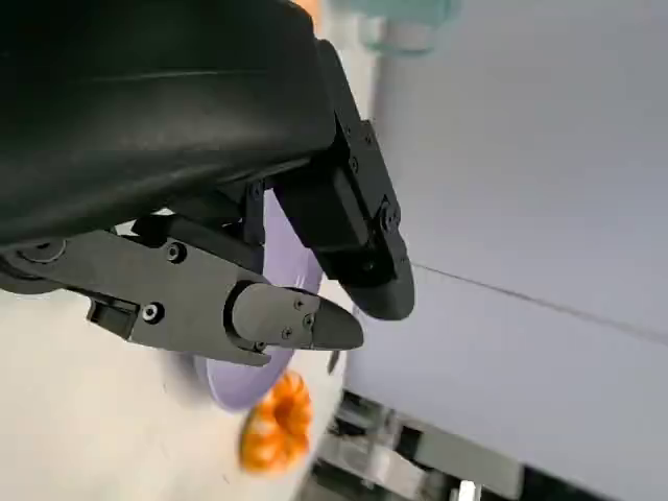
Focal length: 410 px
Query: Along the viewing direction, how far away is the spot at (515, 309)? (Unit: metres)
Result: Roughly 0.572 m.
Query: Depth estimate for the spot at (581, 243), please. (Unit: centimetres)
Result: Roughly 50.6 cm.
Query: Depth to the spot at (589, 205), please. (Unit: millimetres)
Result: Roughly 488 mm.
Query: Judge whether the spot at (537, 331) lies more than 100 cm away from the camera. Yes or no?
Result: No.
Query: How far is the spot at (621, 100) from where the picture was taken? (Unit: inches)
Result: Roughly 17.3 in.
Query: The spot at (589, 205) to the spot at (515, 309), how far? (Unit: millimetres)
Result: Roughly 169 mm.
